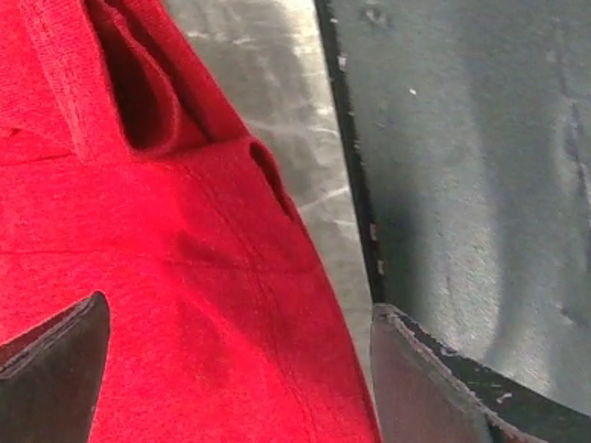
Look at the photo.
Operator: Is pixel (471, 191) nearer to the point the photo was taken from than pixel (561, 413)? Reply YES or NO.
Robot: NO.
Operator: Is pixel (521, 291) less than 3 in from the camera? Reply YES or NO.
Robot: NO.
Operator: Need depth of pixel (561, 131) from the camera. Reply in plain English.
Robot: Measured from the camera, pixel (561, 131) is 6.9 in away.
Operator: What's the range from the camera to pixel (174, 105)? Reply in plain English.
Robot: The estimated depth of pixel (174, 105) from the camera is 5.0 in.
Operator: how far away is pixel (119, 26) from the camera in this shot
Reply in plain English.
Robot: Pixel (119, 26) has a depth from the camera of 4.8 in.
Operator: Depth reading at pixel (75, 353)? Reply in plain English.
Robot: From the lens, pixel (75, 353) is about 4.7 in away.
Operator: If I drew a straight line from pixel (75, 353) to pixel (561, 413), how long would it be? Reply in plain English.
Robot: Between pixel (75, 353) and pixel (561, 413), the distance is 3.6 in.
